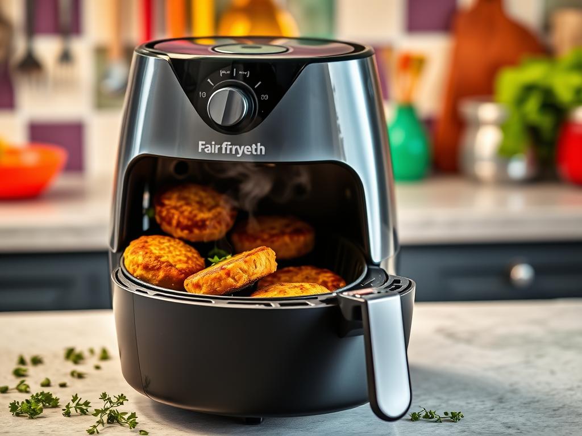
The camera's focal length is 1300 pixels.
1. I need the width of the green bottle. (in m)
Approximately 0.07 metres.
2. Would the silver canister go between two walls 0.07 metres apart?
No.
3. Give the depth of the air fryer lid relative to the camera. (in m)
Approximately 1.14 metres.
4. Which of the two, the silver canister or the fresh thyme sprig near column 436, row 415, is further from the camera?
The silver canister.
